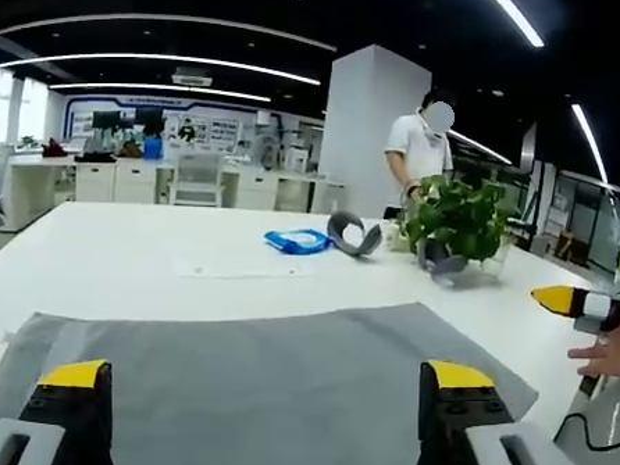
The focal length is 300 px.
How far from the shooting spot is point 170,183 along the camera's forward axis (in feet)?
8.616

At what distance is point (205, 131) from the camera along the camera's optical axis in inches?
216.33

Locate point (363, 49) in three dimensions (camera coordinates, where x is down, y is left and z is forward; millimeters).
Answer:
(-2575, -827, 3540)

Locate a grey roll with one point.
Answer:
(352, 232)

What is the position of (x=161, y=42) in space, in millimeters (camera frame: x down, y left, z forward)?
(-3266, 2403, 3753)

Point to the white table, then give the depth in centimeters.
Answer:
[121, 249], 56.9 centimeters

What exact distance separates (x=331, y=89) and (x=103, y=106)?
4915 millimetres

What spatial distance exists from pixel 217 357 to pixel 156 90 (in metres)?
6.549

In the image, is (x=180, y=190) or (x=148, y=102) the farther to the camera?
(x=148, y=102)

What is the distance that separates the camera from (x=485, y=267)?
879 millimetres

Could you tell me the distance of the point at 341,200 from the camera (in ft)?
12.284

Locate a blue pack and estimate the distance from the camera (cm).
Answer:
(298,240), 79.4 cm

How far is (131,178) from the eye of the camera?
7.700 feet

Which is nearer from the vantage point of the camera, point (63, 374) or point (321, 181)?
point (63, 374)

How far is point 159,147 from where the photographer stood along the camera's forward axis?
3157 mm

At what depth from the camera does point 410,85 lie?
11.699ft

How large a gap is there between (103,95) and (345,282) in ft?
22.948

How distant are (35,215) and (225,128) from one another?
13.484 feet

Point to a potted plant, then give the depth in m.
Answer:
(455, 225), 0.781 m

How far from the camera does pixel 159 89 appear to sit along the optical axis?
5.136 meters
